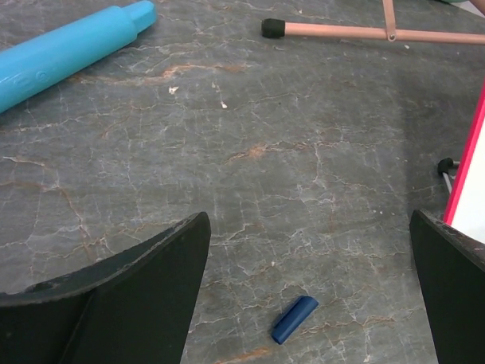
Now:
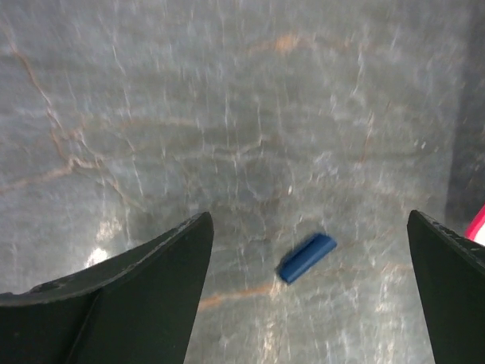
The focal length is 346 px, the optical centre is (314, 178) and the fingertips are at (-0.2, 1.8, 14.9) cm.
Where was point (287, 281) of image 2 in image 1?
[278, 341]
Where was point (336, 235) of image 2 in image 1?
[318, 296]
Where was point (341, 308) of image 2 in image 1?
[331, 362]
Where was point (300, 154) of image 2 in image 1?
[278, 232]
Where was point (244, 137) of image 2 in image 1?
[231, 225]
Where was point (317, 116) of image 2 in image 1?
[288, 201]
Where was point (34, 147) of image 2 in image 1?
[70, 254]
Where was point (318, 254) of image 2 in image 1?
[303, 313]
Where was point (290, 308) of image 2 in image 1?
out of view
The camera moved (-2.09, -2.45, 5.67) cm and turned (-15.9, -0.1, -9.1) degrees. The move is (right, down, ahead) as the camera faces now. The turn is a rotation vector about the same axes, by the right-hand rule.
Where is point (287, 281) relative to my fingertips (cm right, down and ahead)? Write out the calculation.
Same point in image 1: (278, 341)
Lens distortion: small
Without the rotation = (278, 341) rotated by (15.9, 0.1, 9.1) degrees = (265, 228)
Shift in y = 228 - 281 = -53 px
Pixels from centre = 228 - 178 = 50 px
Depth = (focal length · move down - pixels from centre · move ahead) / shift = (346 · (-2.45) - 50 · 5.67) / (-53) = (-847.7 - 283.5) / (-53) = -1131.2 / (-53) = 21.3 cm
Right of the camera = (x - centre x) · depth / focal length = (287 - 314) · 21.3 / 346 = -1.7 cm
Down from the camera = (y - centre y) · depth / focal length = (281 - 178) · 21.3 / 346 = 6.3 cm
Offset = (right, down, depth) - fingertips = (-1.7, 6.3, 21.3) - (-0.2, 1.8, 14.9) = (-1.5, 4.5, 6.4) cm
Between the fingers? no
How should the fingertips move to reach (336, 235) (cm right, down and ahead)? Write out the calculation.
Same point in image 1: (318, 296)
Lens distortion: small
Without the rotation = (318, 296) rotated by (15.9, 0.1, 9.1) degrees = (308, 195)
Shift in y = 195 - 235 = -40 px
Pixels from centre = 195 - 178 = 17 px
Depth = (focal length · move down - pixels from centre · move ahead) / shift = (346 · (-2.45) - 17 · 5.67) / (-40) = (-847.7 - 96.39) / (-40) = -944.09 / (-40) = 23.6 cm
Right of the camera = (x - centre x) · depth / focal length = (336 - 314) · 23.6 / 346 = 1.5 cm
Down from the camera = (y - centre y) · depth / focal length = (235 - 178) · 23.6 / 346 = 3.9 cm
Offset = (right, down, depth) - fingertips = (1.5, 3.9, 23.6) - (-0.2, 1.8, 14.9) = (1.7, 2.1, 8.7) cm
Between the fingers? no
